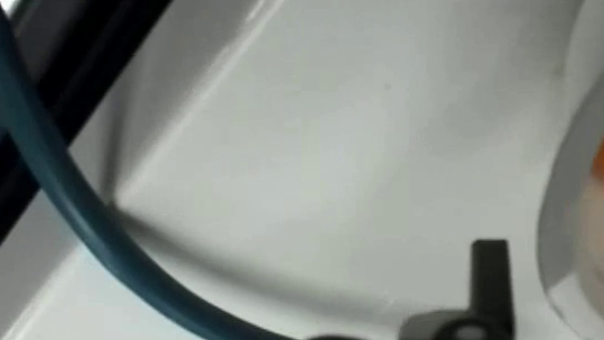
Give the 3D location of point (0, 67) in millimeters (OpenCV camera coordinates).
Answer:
(-58, -20, 179)

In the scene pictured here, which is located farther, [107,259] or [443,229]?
[443,229]

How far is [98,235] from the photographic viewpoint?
18.3 centimetres

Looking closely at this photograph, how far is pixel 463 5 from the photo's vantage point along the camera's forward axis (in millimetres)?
166

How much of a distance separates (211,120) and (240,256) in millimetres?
43

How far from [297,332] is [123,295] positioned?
0.047m

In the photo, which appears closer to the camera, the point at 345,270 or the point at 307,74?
the point at 307,74

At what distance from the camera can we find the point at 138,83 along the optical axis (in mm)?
187

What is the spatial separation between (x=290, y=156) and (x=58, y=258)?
6.3cm

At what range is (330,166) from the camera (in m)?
0.191

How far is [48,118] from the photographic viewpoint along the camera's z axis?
182mm

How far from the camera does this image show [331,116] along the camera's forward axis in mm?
180

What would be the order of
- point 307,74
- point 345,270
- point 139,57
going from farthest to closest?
point 345,270 → point 139,57 → point 307,74

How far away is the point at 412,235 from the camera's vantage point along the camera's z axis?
0.701 ft

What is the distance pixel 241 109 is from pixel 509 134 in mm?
65

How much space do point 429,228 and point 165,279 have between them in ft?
0.219

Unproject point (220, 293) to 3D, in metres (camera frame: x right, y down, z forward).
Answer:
(-0.020, 0.031, 0.214)

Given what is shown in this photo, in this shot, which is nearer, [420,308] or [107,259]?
[107,259]

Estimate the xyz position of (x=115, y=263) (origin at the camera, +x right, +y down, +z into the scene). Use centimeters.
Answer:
(-3.8, 2.0, 18.5)

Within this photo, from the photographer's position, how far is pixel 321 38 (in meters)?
0.166

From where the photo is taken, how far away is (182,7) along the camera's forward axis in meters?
0.183

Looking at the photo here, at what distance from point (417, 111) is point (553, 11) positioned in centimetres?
3.7

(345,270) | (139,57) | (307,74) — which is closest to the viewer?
(307,74)
